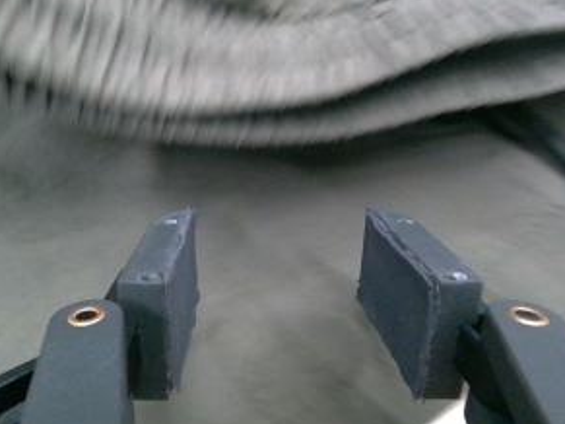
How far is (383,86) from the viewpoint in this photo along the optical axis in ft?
0.539

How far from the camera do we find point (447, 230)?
0.127m

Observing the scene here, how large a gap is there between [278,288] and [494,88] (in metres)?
0.116

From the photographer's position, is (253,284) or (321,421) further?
(253,284)

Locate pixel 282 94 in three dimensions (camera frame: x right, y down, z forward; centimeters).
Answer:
(0.0, -4.1, 15.0)

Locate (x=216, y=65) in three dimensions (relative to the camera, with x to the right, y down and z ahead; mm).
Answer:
(-25, -54, 154)

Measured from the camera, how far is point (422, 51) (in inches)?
6.48

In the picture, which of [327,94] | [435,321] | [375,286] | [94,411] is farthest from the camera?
[327,94]

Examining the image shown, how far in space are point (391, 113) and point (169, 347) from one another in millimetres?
121

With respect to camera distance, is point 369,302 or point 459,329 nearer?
point 459,329

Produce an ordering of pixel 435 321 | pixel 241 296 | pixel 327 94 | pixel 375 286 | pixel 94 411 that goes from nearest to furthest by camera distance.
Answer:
pixel 94 411, pixel 435 321, pixel 375 286, pixel 241 296, pixel 327 94

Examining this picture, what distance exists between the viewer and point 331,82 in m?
0.155

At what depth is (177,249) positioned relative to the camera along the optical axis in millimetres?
79

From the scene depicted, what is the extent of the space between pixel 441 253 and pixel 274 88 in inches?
3.69

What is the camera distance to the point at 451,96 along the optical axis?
16.4cm

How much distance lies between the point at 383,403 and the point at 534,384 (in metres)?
0.043

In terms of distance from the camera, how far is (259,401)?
3.78 inches

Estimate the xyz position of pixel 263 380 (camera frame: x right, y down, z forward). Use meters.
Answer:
(-0.005, 0.040, 0.099)

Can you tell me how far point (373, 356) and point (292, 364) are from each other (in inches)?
0.74

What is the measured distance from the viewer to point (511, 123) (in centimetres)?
17.0

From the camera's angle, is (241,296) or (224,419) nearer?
(224,419)

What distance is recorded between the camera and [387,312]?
8.7cm
